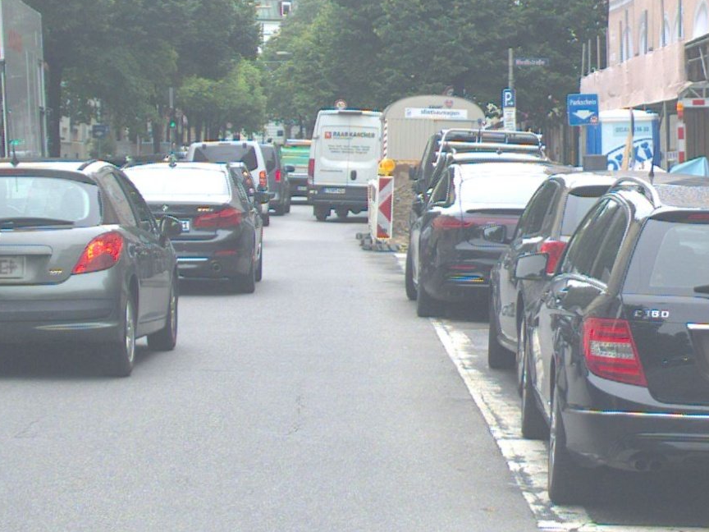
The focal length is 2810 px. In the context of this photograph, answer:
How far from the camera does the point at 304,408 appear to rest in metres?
16.9

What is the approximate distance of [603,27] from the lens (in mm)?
73072

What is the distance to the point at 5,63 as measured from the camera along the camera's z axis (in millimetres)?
39580

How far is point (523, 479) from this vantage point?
13.7 meters

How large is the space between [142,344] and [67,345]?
0.58m

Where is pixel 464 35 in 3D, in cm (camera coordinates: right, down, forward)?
(277, -579, 7111)

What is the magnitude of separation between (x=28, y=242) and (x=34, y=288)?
0.97 ft

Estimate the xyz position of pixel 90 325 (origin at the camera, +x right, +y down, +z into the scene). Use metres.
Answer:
(-1.71, 0.38, 18.35)

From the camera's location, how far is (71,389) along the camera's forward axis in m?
18.0

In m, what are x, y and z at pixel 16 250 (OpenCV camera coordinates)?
(-2.20, -0.10, 18.37)

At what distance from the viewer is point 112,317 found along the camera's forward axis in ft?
60.4

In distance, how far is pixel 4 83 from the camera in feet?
136

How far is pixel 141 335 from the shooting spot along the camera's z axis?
1852cm

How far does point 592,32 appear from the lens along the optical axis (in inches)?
2912
